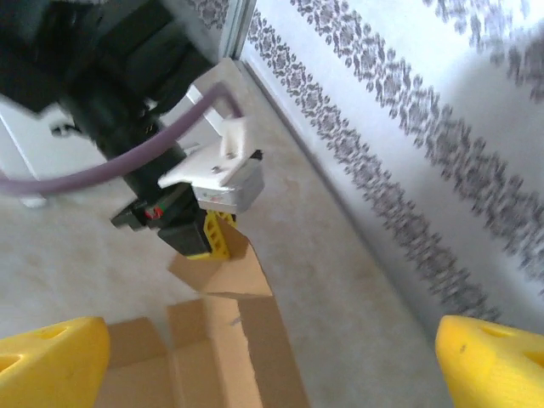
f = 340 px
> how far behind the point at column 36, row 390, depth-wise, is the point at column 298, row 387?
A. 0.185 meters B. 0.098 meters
A.
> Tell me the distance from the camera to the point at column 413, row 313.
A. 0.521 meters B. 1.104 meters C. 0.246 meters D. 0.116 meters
A.
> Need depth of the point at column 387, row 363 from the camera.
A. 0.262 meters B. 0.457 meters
B.
